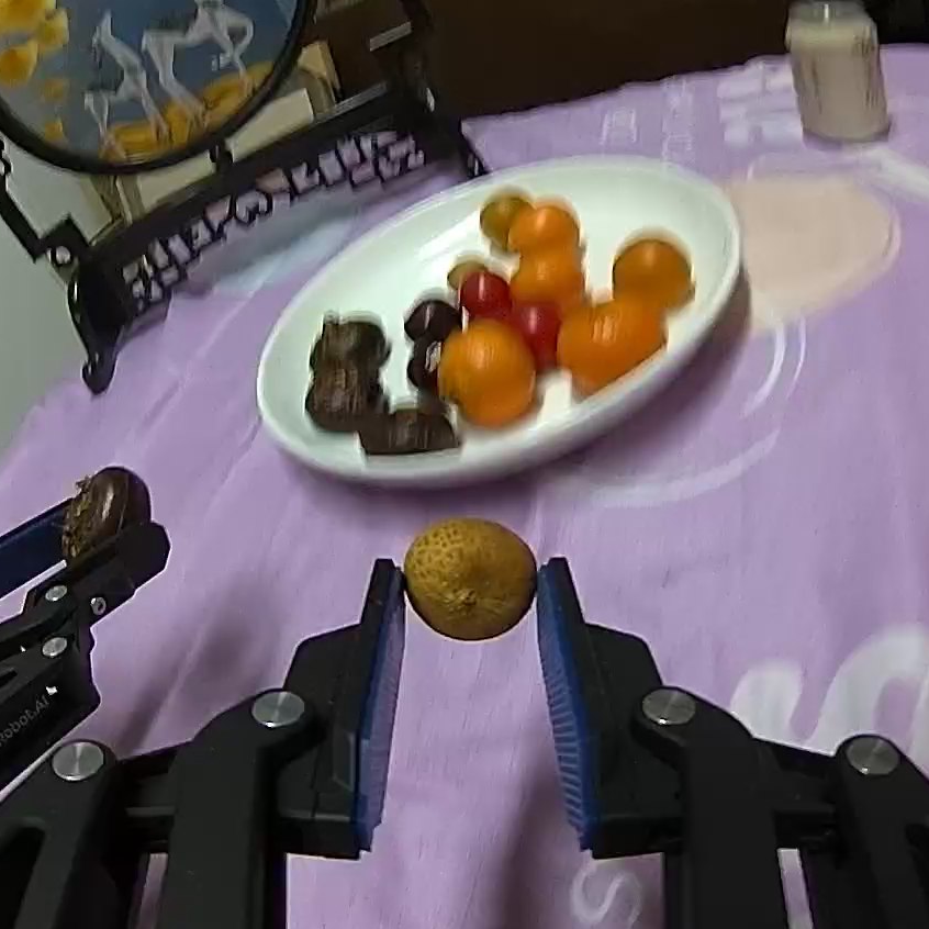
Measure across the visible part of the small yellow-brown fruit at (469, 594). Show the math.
Physical size ≈ 2.4 cm
Opposite edges: (469, 517), (469, 642)
Size in pixels = 642 - 517 = 125 px
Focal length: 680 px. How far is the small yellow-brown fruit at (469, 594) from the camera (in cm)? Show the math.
Depth = focal length × physical size / size in pixels = 680 × 2.4 / 125 = 13.1 cm
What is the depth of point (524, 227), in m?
0.36
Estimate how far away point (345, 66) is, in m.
1.14
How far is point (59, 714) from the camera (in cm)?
12.3
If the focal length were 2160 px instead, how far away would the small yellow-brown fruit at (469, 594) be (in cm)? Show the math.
Depth = focal length × physical size / size in pixels = 2160 × 2.4 / 125 = 41.5 cm
